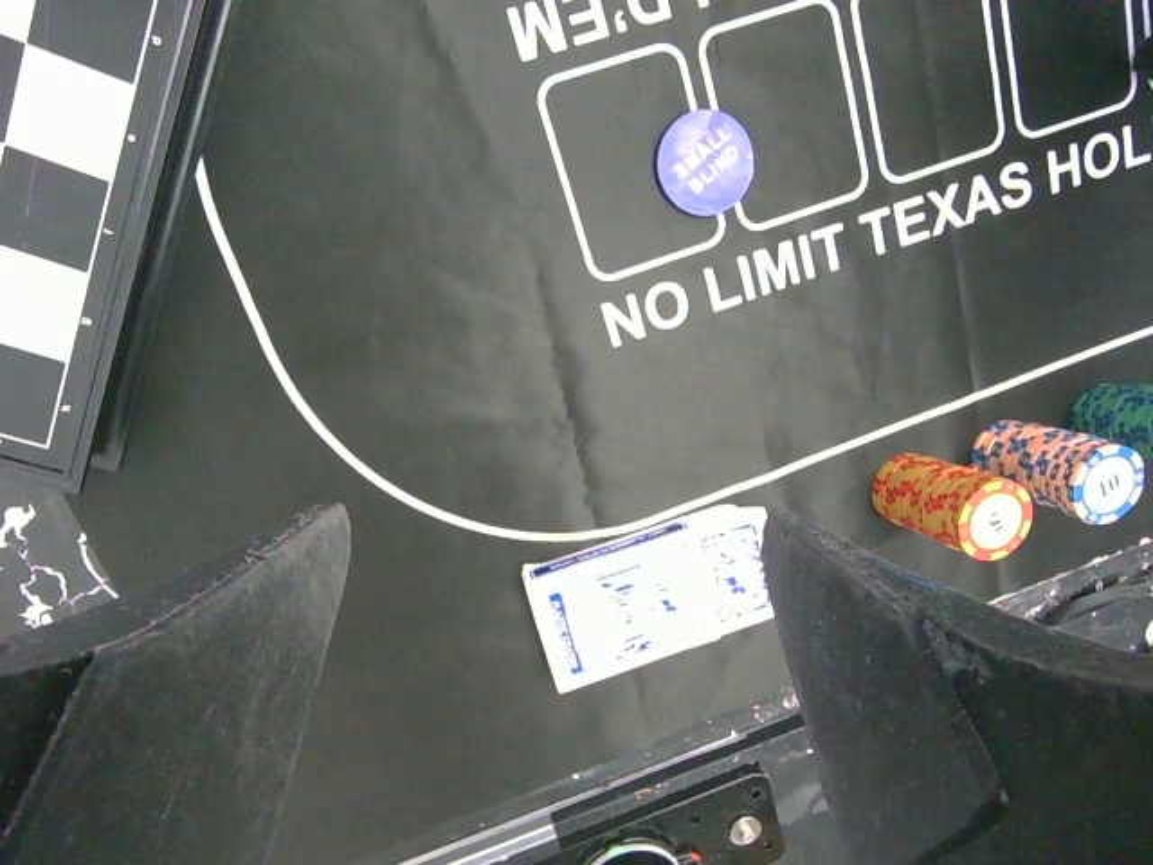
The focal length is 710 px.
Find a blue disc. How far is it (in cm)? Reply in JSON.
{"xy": [703, 159], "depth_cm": 33.1}
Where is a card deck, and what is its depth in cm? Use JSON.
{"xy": [649, 591], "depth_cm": 36.1}
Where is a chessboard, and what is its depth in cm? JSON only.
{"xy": [71, 218], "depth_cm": 26.1}
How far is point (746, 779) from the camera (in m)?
0.422
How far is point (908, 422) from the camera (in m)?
0.387
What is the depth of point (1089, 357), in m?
0.398
